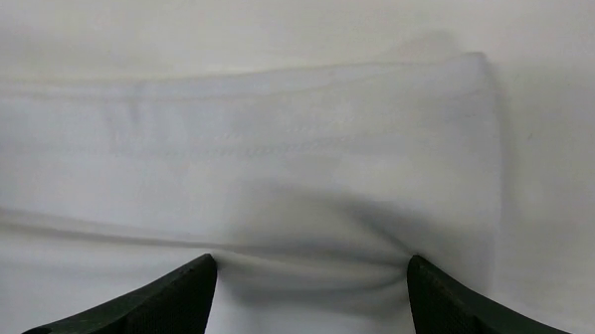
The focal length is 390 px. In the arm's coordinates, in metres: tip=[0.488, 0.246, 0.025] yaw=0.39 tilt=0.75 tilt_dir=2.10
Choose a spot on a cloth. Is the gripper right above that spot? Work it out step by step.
Cloth: pixel (311, 177)
Where the gripper would land: (313, 260)
Offset right in the picture ≈ -0.001 m
Offset up in the picture ≈ 0.032 m
Picture right, in the arm's axes = (cos(yaw), sin(yaw)) = (cos(0.39), sin(0.39)) = (0.925, 0.380)
Picture up, in the arm's axes = (-sin(yaw), cos(yaw)) = (-0.380, 0.925)
Move = offset right · picture right + offset up · picture up = -0.001 · (0.925, 0.380) + 0.032 · (-0.380, 0.925) = (-0.013, 0.029) m
Goal = tip + move = (0.488, 0.246) + (-0.013, 0.029) = (0.475, 0.275) m
Distance to move = √((-0.013)² + 0.029²) = 0.032 m
Lined up (within 0.02 m)? 0.032 ≥ 0.02, so no
